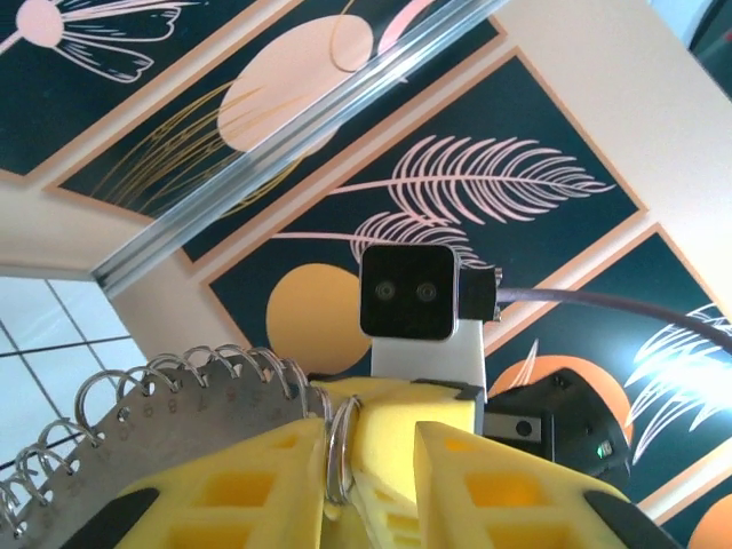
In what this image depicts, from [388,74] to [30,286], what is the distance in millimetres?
567

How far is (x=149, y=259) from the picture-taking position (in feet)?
2.35

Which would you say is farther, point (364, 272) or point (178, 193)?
point (178, 193)

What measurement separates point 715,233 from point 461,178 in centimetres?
39.0

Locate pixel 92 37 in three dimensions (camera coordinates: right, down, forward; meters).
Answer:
(-0.218, -0.192, 0.359)

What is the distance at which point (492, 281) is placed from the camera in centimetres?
19.6

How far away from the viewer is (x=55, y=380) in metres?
0.47

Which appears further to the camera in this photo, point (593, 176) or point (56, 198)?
point (593, 176)

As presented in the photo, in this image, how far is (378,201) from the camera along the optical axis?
0.71m

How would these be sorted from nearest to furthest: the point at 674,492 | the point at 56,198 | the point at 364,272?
the point at 364,272, the point at 56,198, the point at 674,492

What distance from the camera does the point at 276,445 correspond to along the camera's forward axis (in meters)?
0.08

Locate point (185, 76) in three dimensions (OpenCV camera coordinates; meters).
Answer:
(-0.184, -0.208, 0.464)

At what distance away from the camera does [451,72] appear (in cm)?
71.4

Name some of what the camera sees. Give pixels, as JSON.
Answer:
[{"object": "split ring", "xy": [339, 439]}]

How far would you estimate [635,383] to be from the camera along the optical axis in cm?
67.9

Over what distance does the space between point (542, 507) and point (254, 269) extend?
2.277 feet

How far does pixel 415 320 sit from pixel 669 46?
77.0 centimetres

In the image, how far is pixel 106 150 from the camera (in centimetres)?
48.4
